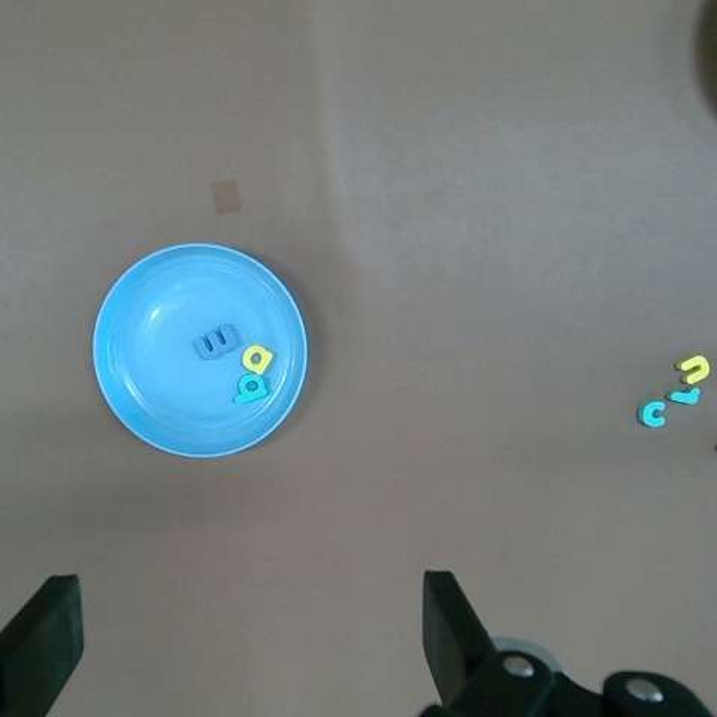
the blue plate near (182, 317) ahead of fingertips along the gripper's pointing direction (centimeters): 39.4
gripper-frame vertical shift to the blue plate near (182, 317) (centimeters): 7.3 up
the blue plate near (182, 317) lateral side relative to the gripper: left
